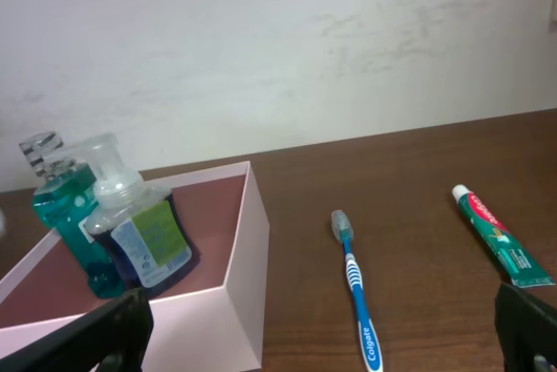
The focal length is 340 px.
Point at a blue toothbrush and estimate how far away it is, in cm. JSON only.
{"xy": [341, 226], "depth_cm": 37.2}
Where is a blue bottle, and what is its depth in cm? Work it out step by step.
Location: (63, 199)
Opposite edges: (47, 132), (90, 288)
Apparent size = sqrt((90 - 47)**2 + (288 - 132)**2) = 162 px
Physical size ~ 16.0 cm
Distance = focal length * physical size / apparent size = 340 * 16.0 / 162 = 33.6 cm
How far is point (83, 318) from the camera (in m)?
0.07
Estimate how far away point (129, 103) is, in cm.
61.0
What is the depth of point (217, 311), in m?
0.23
